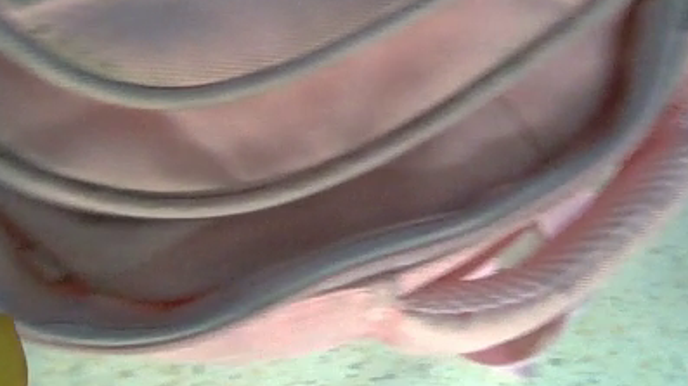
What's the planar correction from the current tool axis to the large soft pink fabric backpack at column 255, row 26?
Left: 0.8in, up: 1.0in.
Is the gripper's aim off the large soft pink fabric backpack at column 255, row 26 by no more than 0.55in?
No.
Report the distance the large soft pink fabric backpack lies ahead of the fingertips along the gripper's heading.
2.5in.
